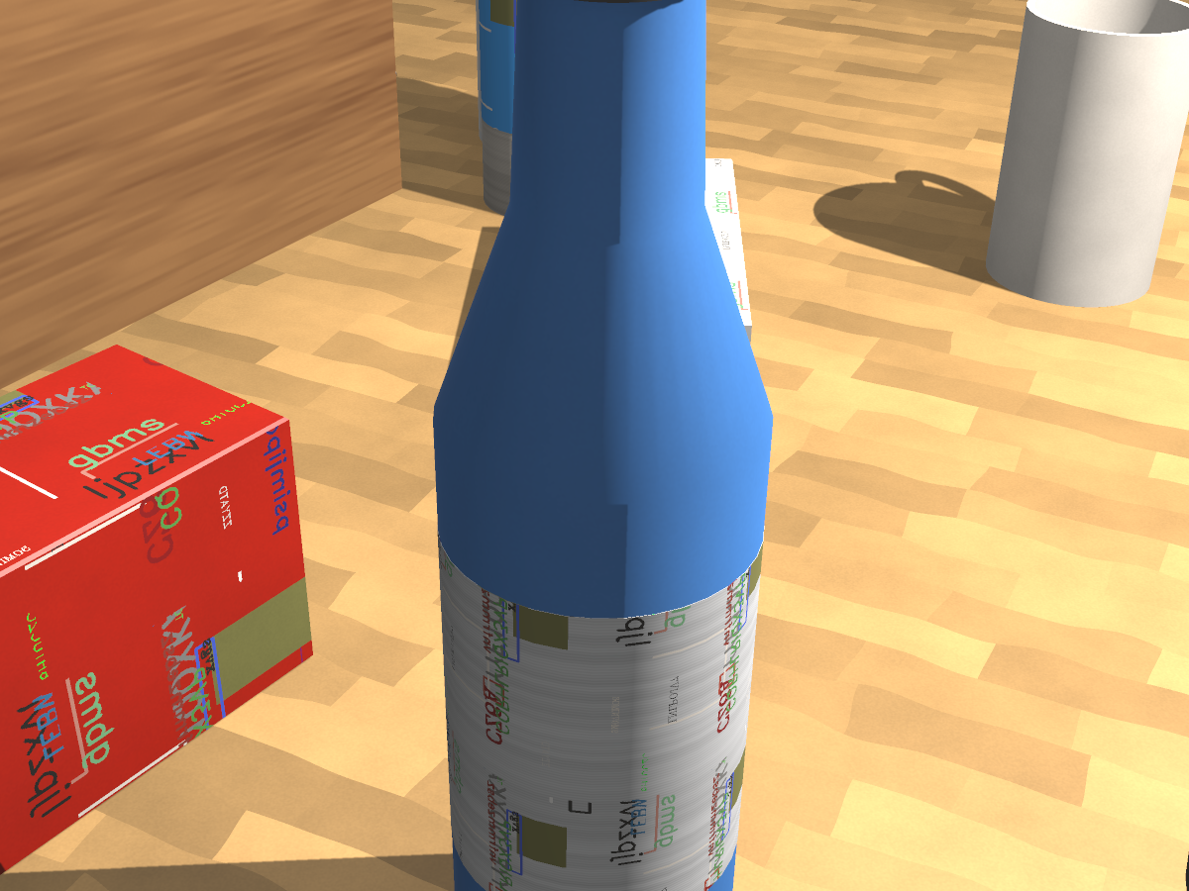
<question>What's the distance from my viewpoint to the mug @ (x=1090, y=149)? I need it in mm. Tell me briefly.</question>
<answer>596 mm from the camera.</answer>
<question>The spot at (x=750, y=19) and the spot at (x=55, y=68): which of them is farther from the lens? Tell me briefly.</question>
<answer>It would be the spot at (x=750, y=19).</answer>
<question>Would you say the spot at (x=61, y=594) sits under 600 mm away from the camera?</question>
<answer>Yes</answer>
